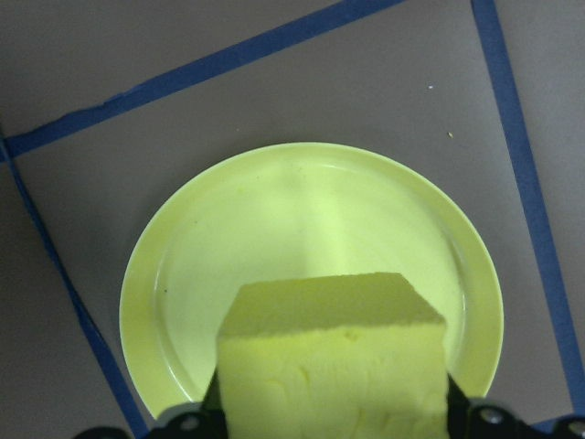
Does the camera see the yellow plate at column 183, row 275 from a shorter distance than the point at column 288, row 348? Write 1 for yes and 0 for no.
0

